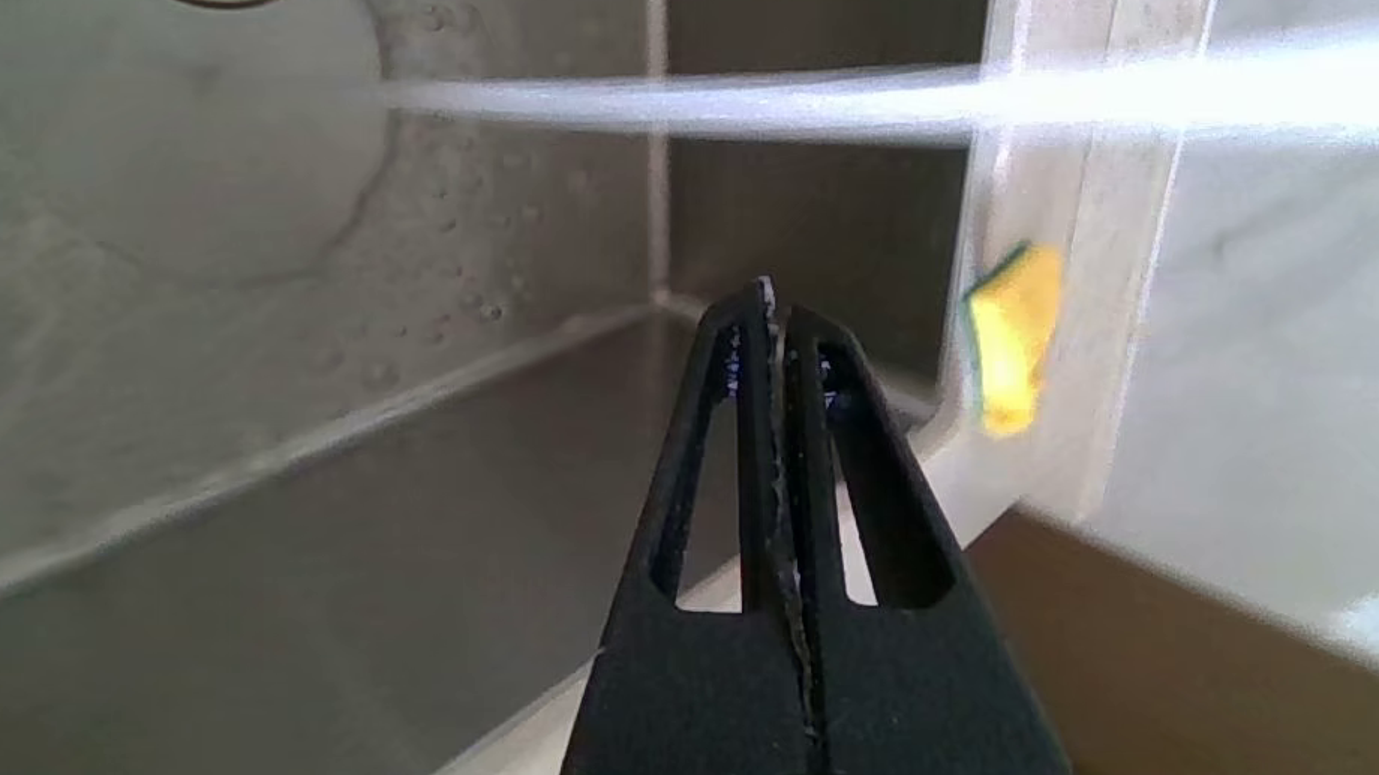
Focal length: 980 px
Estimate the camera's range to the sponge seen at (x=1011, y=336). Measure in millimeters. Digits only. 507
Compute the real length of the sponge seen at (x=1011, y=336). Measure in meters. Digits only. 0.106
